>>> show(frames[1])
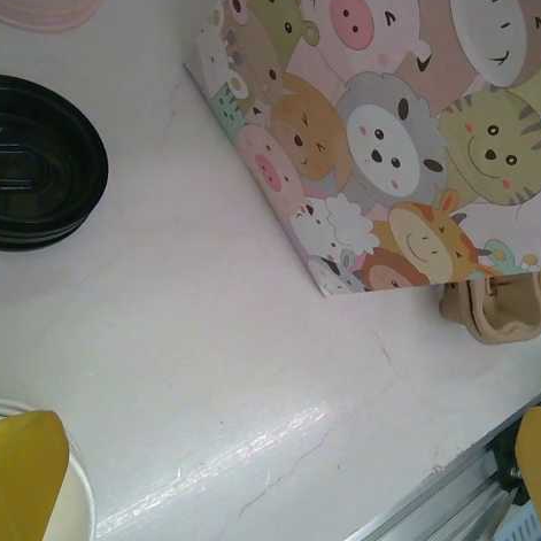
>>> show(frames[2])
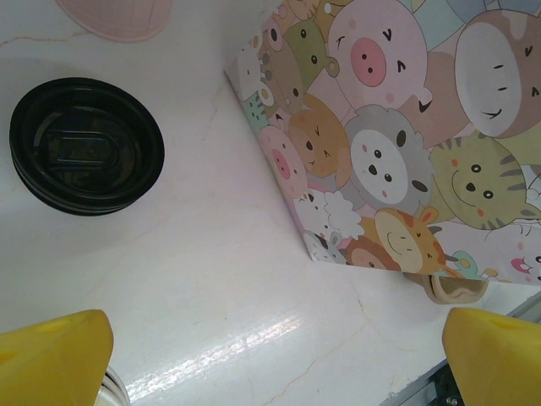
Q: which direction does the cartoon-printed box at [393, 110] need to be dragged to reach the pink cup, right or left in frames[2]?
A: left
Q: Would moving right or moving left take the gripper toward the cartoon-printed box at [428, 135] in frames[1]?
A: right
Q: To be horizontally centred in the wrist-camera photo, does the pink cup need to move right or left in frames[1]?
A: right
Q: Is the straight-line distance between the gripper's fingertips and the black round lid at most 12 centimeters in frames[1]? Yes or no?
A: no
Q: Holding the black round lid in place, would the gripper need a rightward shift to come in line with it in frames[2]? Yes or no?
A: no
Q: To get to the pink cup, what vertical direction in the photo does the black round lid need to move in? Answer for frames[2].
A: up
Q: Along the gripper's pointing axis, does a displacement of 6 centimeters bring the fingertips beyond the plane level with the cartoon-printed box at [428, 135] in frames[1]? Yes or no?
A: no
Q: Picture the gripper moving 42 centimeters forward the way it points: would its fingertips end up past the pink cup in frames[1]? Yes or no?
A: yes
